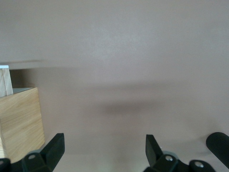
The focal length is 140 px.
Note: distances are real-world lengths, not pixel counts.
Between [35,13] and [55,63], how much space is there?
200mm

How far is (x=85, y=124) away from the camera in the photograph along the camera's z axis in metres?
0.61

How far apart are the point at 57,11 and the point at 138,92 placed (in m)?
0.45

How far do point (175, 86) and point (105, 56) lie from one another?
1.013ft

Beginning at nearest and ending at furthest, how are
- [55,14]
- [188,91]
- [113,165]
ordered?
[55,14] < [188,91] < [113,165]

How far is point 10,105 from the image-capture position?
1.439 ft

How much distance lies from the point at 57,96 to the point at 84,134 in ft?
0.67

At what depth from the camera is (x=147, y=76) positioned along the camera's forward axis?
559 mm

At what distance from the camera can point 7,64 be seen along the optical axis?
56.7 cm

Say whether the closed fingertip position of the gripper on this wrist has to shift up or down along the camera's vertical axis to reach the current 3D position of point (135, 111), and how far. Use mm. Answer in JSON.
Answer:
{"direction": "down", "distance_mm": 47}

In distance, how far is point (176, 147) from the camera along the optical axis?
2.013ft

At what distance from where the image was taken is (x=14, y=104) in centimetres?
45.7

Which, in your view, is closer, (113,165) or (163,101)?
(163,101)

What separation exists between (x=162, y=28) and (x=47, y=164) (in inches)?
21.75

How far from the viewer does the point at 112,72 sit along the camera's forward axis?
0.56 meters

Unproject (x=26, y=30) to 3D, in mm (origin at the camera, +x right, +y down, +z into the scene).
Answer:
(-350, -221, 540)

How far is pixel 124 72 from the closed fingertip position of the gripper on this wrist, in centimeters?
41.5

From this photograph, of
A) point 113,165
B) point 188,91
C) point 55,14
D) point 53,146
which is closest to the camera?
point 53,146

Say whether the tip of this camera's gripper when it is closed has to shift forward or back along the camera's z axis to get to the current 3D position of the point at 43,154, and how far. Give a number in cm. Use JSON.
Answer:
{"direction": "back", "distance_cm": 5.0}

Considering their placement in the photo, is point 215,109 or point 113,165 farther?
point 113,165

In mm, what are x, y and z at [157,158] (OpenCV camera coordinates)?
(34, 59, 113)

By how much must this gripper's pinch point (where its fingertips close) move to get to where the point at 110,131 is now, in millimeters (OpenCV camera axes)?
(-11, 135, 444)

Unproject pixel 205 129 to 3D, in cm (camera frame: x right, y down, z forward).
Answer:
(38.9, 18.6, 59.4)

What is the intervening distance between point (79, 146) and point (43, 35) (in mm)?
494

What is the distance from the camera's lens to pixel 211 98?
0.57 meters

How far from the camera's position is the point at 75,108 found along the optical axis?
23.37 inches

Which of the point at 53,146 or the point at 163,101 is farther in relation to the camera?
the point at 163,101
